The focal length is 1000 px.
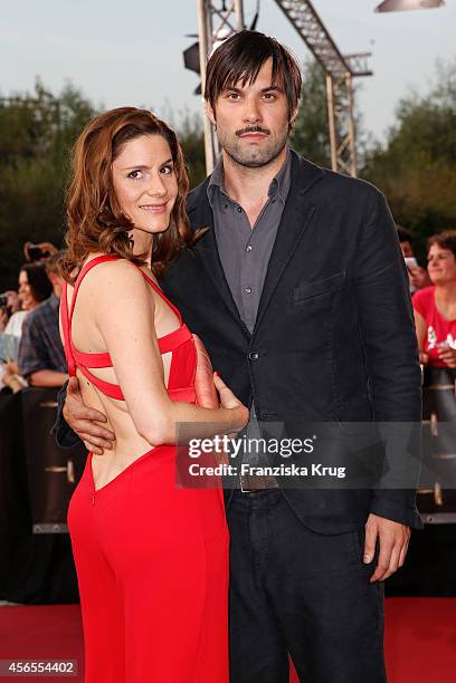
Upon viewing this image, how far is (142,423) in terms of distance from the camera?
6.83 ft

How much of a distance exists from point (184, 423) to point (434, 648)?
3.04 metres

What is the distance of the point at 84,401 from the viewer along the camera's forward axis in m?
2.37

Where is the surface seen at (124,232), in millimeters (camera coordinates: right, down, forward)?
(-235, -248, 2287)

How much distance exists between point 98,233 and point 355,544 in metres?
0.98

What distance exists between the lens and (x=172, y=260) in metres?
2.60

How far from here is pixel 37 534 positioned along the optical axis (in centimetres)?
579

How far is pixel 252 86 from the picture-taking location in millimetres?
2553

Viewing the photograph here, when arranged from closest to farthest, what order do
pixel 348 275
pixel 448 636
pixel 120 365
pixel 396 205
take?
pixel 120 365 → pixel 348 275 → pixel 448 636 → pixel 396 205

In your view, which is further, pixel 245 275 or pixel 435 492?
pixel 435 492

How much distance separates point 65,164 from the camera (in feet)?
9.70

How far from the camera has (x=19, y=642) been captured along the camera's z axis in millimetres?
5012

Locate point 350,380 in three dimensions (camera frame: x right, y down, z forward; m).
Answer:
(0.30, 0.10, 2.48)

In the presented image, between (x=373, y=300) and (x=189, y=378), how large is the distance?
1.65 feet

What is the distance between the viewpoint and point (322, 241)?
2484mm

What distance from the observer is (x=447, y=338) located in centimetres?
568

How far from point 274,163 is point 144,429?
2.83 feet

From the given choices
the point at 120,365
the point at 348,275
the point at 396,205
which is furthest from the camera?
the point at 396,205

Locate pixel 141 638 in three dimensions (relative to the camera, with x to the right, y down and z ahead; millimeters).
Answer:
(-182, 625, 2107)

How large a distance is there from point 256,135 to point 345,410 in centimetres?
73

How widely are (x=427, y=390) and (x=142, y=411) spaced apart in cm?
353

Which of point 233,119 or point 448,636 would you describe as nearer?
point 233,119

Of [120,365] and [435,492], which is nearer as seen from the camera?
[120,365]
